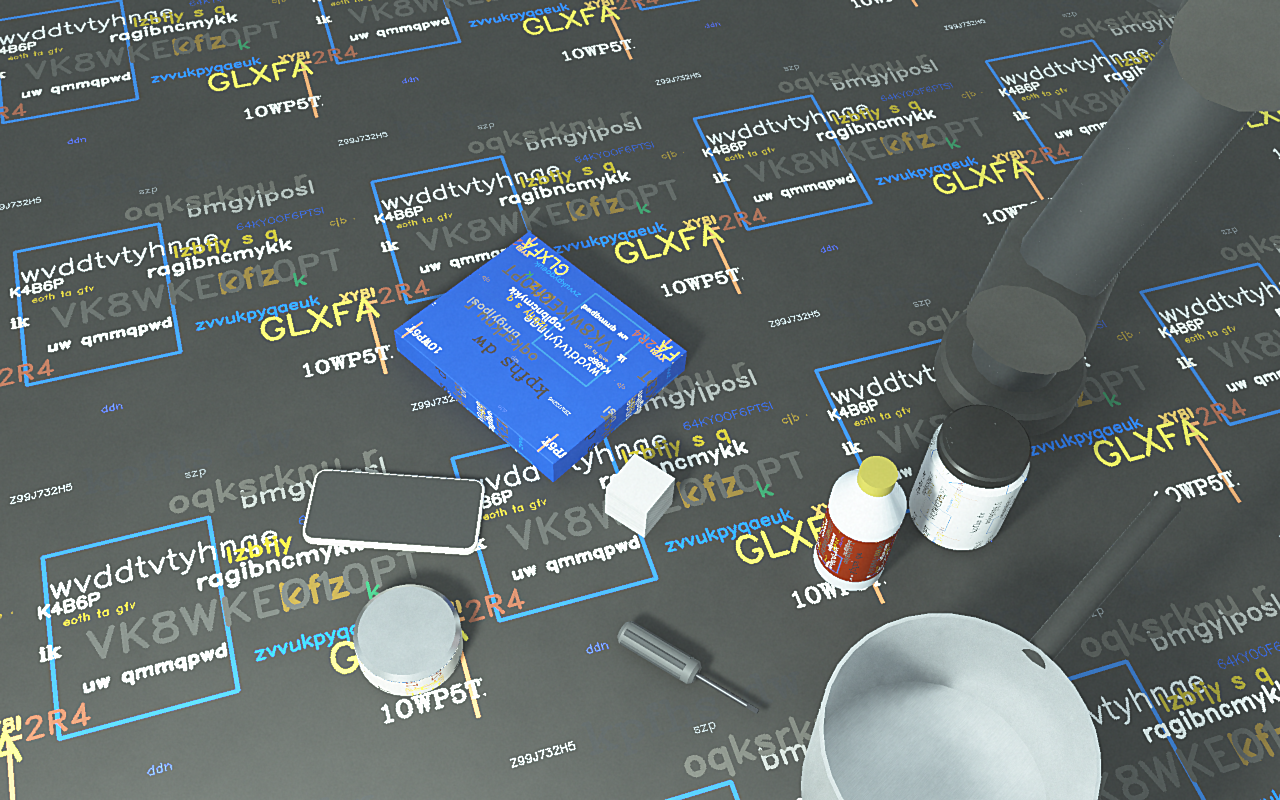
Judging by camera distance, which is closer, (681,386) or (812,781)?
(812,781)

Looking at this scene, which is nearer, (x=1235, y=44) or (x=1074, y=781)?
(x=1235, y=44)

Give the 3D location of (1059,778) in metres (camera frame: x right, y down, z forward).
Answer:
(0.318, 0.287, 1.055)

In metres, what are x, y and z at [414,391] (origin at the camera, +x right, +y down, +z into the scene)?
(-0.207, -0.008, 1.280)

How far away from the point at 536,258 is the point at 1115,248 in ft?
1.747

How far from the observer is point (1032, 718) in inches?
42.53

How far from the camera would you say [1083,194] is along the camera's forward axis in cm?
107.5

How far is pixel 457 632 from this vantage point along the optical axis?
110.8 cm

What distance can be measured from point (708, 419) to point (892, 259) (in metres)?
0.276

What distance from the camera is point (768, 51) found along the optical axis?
1.569m

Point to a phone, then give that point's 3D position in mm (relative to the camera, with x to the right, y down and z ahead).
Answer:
(394,512), at (-211, 97, 1197)

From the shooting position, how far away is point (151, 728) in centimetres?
108.6

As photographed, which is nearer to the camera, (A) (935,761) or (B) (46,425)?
(A) (935,761)

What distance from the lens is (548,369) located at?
126.3 centimetres

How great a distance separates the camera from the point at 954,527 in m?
1.175

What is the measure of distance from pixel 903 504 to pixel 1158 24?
831mm

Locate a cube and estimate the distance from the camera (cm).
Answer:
(639, 495), 117.8 cm

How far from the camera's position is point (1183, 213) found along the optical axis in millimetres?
1453

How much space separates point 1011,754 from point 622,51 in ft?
2.853
